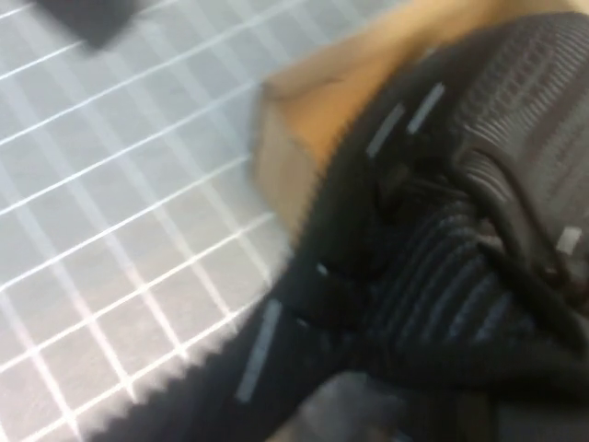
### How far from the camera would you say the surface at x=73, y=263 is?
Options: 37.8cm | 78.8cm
37.8cm

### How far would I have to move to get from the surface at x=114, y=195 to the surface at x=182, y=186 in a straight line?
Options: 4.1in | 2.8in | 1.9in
1.9in

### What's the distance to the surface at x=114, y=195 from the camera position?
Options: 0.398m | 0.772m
0.398m

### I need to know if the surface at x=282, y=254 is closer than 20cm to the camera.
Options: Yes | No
No

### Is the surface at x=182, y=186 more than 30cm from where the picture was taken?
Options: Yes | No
Yes

